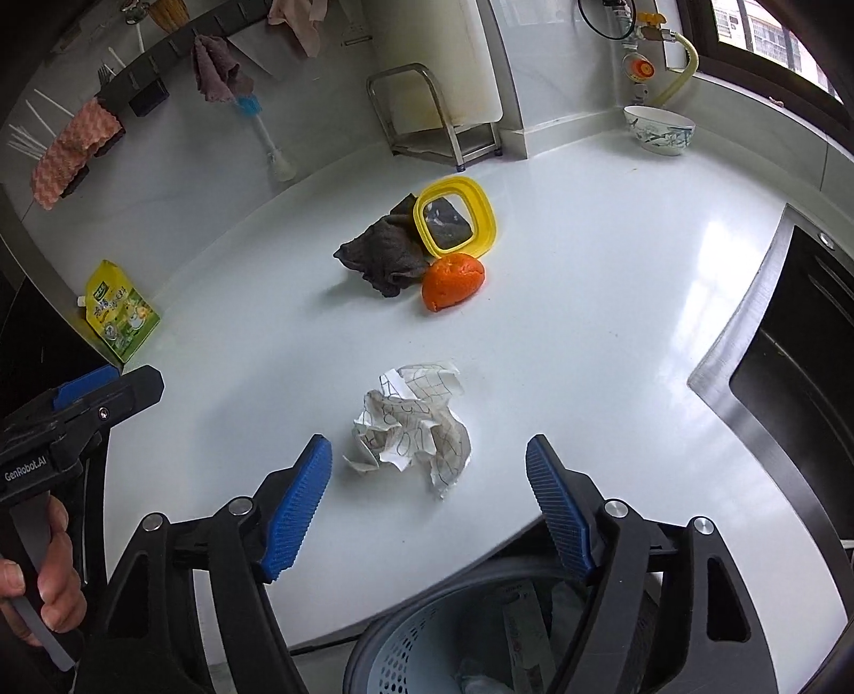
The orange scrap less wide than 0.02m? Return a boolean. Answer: False
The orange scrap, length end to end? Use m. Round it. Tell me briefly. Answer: Best guess, 0.05m.
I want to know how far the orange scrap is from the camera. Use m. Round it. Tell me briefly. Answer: 0.22m.
